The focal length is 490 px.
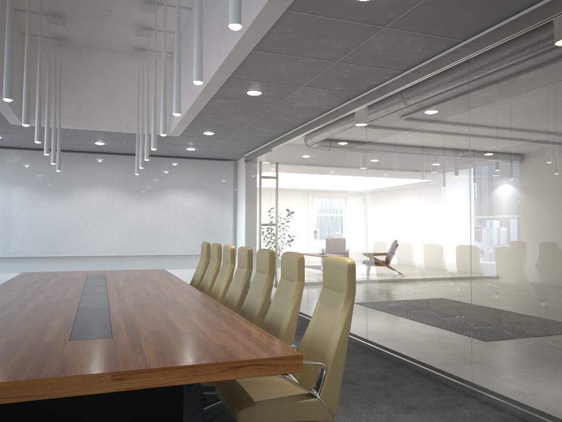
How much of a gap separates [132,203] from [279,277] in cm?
459

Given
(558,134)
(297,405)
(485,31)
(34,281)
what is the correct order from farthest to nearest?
(34,281) > (485,31) > (558,134) > (297,405)

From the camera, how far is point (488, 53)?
462cm

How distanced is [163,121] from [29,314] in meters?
2.32

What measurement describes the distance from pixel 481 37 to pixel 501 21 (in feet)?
0.96

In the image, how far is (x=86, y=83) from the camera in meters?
9.06

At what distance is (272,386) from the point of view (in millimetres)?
3645

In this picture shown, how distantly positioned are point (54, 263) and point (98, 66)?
511 centimetres

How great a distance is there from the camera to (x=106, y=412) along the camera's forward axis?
102 inches

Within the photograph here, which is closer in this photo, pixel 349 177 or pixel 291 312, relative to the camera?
pixel 291 312

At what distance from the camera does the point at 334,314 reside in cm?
367

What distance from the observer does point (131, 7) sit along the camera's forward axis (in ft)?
24.4

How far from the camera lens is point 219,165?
12.9 metres

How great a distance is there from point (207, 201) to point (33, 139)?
431 cm

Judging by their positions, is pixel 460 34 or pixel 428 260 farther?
pixel 428 260

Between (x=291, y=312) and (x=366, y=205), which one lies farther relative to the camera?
(x=366, y=205)

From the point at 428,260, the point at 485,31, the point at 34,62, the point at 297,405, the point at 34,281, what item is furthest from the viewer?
the point at 34,62

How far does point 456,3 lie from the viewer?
406 centimetres

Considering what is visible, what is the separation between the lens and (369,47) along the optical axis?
504 centimetres

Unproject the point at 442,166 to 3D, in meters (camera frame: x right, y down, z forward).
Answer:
(1.73, -0.47, 5.21)

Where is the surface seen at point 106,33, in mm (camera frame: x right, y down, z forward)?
(-3017, -3065, 8401)

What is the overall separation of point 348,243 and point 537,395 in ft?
11.4

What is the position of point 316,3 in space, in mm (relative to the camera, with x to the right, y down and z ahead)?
(295, -1734, 4062)
